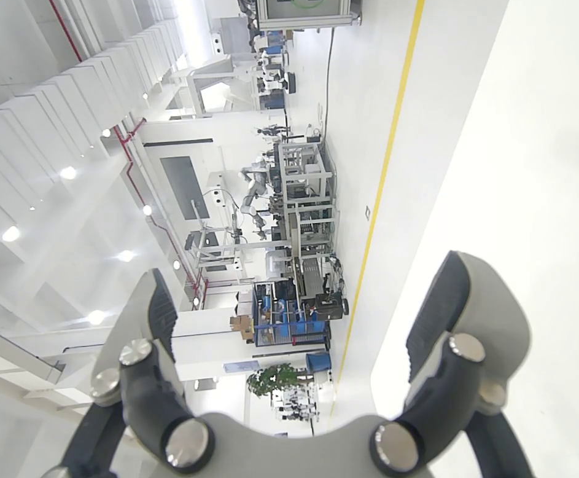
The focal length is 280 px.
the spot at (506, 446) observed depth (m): 0.06
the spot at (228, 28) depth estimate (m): 4.93
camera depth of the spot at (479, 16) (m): 1.20
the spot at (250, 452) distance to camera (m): 0.05
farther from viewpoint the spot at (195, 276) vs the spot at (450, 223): spot at (195, 276)
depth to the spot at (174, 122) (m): 5.84
